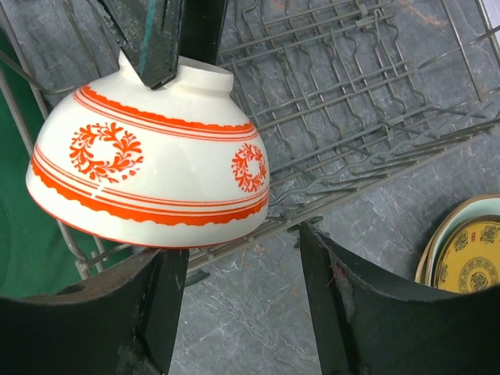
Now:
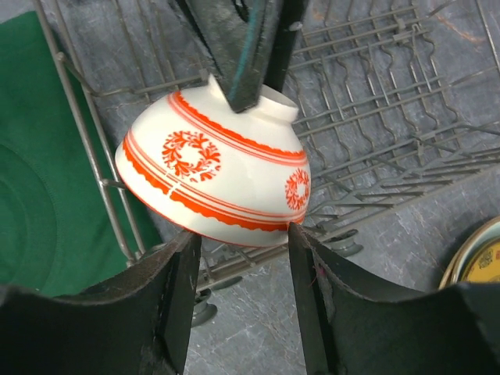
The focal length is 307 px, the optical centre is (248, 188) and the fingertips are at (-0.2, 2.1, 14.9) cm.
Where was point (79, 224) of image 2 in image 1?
[34, 228]
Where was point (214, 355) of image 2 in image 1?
[188, 356]
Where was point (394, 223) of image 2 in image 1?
[369, 210]
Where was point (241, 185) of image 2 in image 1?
[176, 175]
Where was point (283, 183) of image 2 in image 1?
[229, 163]
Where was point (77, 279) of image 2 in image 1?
[34, 284]
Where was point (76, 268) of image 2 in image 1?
[33, 273]
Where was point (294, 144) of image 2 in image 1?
[237, 116]
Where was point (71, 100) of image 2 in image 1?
[10, 102]
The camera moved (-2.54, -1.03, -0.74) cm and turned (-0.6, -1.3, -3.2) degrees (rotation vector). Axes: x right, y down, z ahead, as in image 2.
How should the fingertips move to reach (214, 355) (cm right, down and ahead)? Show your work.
Match in image 1: (188, 356)
Lens distortion: small
Corrected for the turn = (188, 356) rotated by (0.6, 1.3, 3.2) degrees = (186, 348)
Parallax in x = 186 - 214 = -28 px
Pixels from centre = 186 - 248 = -62 px
Depth = (focal length · move right - pixels from centre · move ahead) / parallax = (307 · (-2.54) - (-62) · (-0.74)) / (-28) = (-779.78 - 45.88) / (-28) = -825.66 / (-28) = 29.5 cm
Right of the camera ≈ -3.3 cm
Down from the camera ≈ 16.2 cm
Offset = (right, down, depth) - fingertips = (-3.3, 16.2, 29.5) - (-0.2, 2.1, 14.9) = (-3.1, 14.1, 14.6) cm
Between the fingers? no
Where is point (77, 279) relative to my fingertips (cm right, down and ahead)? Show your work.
Match in image 1: (34, 284)
Lens distortion: small
Corrected for the turn = (34, 284) rotated by (0.6, 1.3, 3.2) degrees = (40, 267)
Parallax in x = 40 - 77 = -37 px
Pixels from centre = 40 - 248 = -208 px
Depth = (focal length · move right - pixels from centre · move ahead) / parallax = (307 · (-2.54) - (-208) · (-0.74)) / (-37) = (-779.78 - 153.92) / (-37) = -933.7 / (-37) = 25.2 cm
Right of the camera ≈ -14.2 cm
Down from the camera ≈ 7.6 cm
Offset = (right, down, depth) - fingertips = (-14.2, 7.6, 25.2) - (-0.2, 2.1, 14.9) = (-14.0, 5.5, 10.3) cm
Between the fingers? no
